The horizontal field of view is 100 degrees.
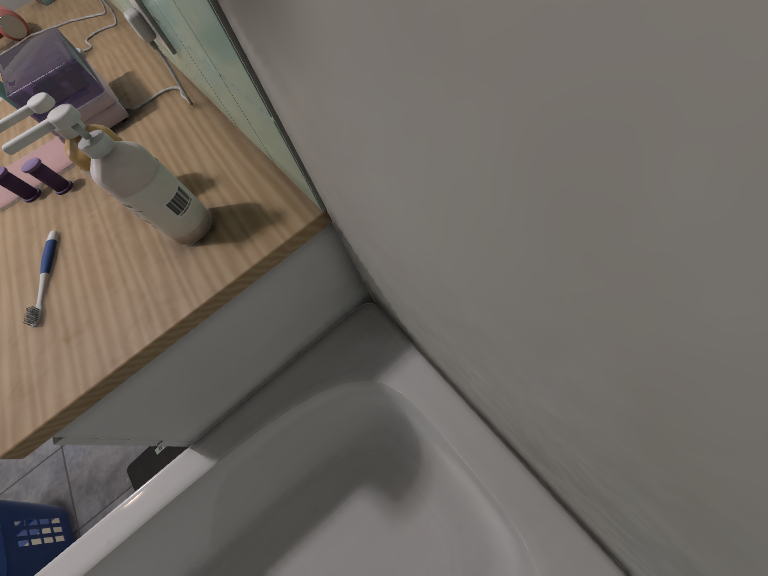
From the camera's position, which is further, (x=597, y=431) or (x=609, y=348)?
(x=597, y=431)

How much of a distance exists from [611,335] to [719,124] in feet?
0.308

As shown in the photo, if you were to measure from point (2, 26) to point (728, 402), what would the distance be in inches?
69.44

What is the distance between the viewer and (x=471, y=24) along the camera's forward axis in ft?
0.305

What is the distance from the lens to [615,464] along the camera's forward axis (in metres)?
0.231

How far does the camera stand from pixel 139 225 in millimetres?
534

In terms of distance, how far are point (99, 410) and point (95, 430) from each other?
48mm

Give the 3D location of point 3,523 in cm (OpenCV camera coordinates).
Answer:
(-118.1, 73.1, 100.4)

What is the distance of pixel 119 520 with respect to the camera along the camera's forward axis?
63.2cm

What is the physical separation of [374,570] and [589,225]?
3.552 ft

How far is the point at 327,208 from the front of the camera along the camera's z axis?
0.461 m

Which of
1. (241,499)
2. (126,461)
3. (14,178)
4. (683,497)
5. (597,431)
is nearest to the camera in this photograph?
(683,497)

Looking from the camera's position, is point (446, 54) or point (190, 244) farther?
point (190, 244)

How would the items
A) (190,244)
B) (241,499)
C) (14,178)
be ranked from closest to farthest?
(190,244) < (14,178) < (241,499)

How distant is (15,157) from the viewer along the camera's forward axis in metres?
0.714

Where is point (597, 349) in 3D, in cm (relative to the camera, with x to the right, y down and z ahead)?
(10.0, 2.9, 15.2)

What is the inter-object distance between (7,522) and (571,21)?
173.8 centimetres

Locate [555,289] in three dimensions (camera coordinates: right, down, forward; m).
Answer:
(0.078, 0.001, 0.147)

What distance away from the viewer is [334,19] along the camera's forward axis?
0.145 meters

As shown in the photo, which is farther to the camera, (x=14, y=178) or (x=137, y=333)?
(x=14, y=178)

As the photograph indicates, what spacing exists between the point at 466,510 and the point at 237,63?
94.8 centimetres

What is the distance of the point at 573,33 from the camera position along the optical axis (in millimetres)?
74

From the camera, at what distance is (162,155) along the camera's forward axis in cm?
61.0
